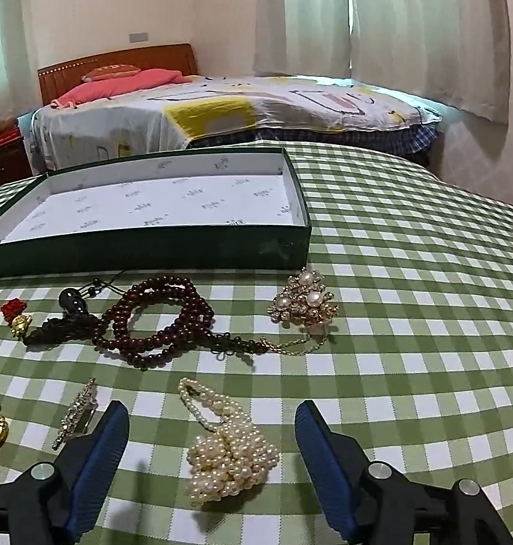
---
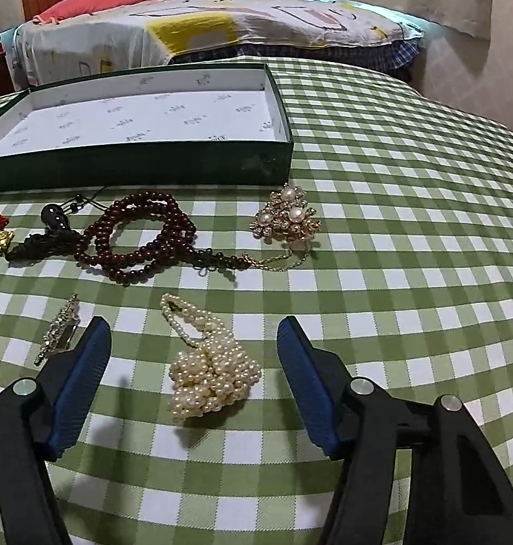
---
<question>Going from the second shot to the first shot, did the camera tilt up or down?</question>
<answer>Up.</answer>
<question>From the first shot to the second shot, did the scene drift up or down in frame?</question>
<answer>Up.</answer>
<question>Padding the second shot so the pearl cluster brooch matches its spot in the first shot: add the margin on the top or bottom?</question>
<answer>Top.</answer>
